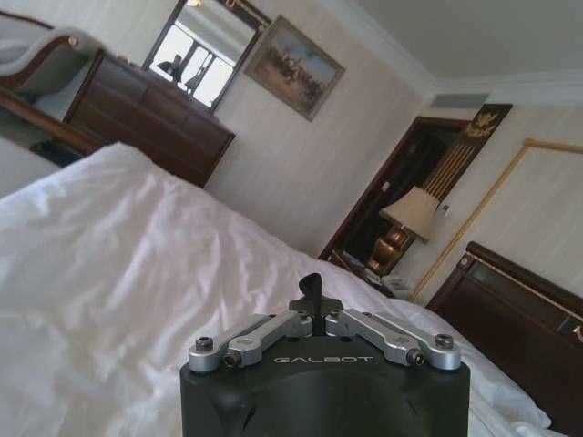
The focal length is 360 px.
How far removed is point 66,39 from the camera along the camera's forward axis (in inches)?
89.53

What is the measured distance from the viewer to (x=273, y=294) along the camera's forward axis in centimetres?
105.2

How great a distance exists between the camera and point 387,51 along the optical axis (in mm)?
3489

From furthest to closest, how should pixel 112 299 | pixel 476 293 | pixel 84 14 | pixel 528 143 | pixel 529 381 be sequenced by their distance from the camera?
1. pixel 84 14
2. pixel 528 143
3. pixel 476 293
4. pixel 529 381
5. pixel 112 299

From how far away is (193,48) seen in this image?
3.08 meters

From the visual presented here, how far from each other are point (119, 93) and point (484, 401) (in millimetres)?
2891

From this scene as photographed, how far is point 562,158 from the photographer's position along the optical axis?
7.120ft

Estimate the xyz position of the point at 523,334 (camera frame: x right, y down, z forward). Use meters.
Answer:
(1.194, 0.579, 1.844)

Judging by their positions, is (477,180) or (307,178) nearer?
(477,180)

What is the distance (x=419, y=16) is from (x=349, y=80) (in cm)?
85.1

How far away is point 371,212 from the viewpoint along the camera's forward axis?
3855mm

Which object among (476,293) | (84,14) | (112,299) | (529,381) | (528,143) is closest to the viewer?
(112,299)

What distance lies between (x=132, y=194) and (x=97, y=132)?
6.590 ft

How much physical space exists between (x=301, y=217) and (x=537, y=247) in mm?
2262

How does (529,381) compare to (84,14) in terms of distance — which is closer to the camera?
(529,381)

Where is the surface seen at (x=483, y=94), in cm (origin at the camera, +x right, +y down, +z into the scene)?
(164.1, -111.1, 307.2)

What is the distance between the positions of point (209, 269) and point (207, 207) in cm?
57.9

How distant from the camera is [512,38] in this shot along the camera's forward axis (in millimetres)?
2434

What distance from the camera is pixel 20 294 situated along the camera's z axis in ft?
1.56

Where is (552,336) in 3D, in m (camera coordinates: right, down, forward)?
(1.262, 0.552, 1.729)

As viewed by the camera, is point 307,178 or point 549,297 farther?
point 307,178

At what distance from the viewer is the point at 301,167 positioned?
3.69m

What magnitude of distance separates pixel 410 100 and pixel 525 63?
1.25 metres
